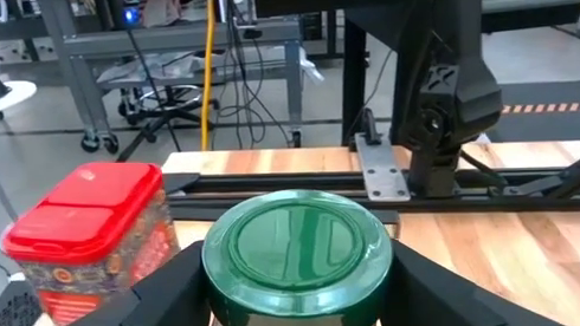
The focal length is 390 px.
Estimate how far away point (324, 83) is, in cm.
304.5
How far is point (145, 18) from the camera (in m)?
2.244
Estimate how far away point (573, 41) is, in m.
3.538
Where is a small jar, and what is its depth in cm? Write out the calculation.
Pixel: (297, 250)
Edge pixels: (210, 294), (382, 294)
Span in pixels = 382 - 210 = 172 px
Actual span ≈ 3.7 cm
Depth = focal length * actual span / span in pixels = 390 * 3.7 / 172 = 8.4 cm
